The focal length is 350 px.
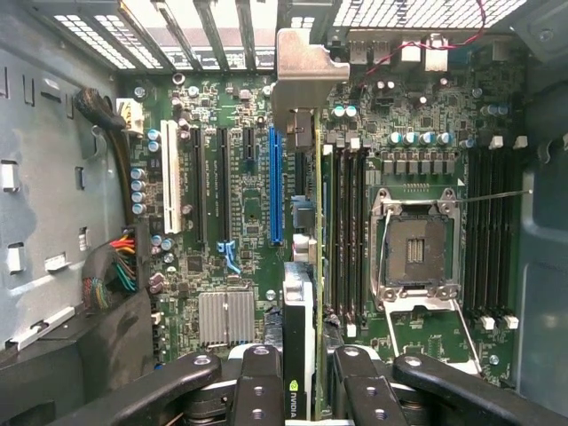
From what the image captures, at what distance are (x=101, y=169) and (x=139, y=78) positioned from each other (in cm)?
8.0

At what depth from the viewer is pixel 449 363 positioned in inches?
11.91

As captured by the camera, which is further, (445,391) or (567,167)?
(567,167)

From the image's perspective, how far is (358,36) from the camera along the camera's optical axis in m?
0.250

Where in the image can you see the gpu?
(297, 311)

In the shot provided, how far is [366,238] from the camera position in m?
0.287

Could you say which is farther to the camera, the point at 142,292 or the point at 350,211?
the point at 350,211

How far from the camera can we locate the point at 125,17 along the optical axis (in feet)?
0.590

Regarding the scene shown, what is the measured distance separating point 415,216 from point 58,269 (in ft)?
0.835

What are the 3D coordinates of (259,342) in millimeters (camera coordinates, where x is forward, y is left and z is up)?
(290, 20, -104)

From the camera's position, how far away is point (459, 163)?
0.940ft

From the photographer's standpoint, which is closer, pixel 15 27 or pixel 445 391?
pixel 445 391

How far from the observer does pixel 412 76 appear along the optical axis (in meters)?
0.277

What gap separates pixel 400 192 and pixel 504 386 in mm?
197

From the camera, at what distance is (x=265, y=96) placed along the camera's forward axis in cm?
27.6

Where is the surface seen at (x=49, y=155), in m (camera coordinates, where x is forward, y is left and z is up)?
(0.187, 0.127, 0.033)

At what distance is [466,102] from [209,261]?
0.809 ft

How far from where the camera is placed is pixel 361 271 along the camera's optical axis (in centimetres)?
28.8
